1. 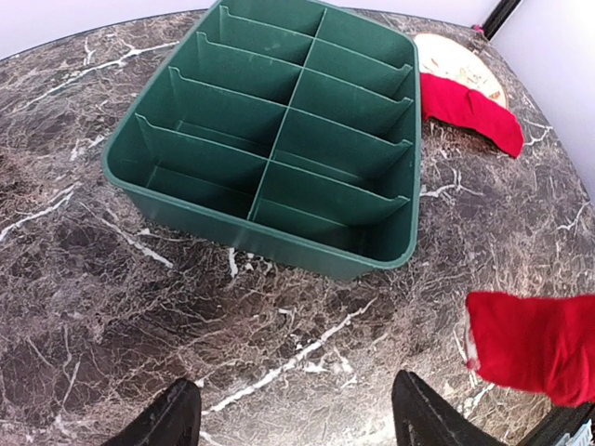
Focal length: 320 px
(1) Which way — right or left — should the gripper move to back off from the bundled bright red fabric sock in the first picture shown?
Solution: Left.
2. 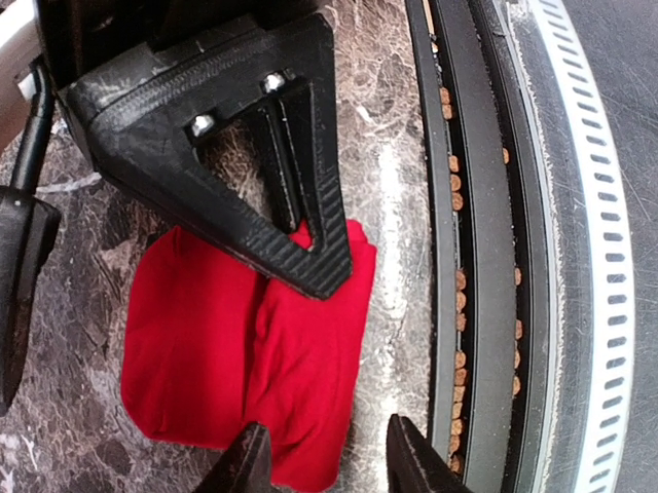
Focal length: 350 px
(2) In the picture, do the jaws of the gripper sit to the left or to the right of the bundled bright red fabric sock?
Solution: Right.
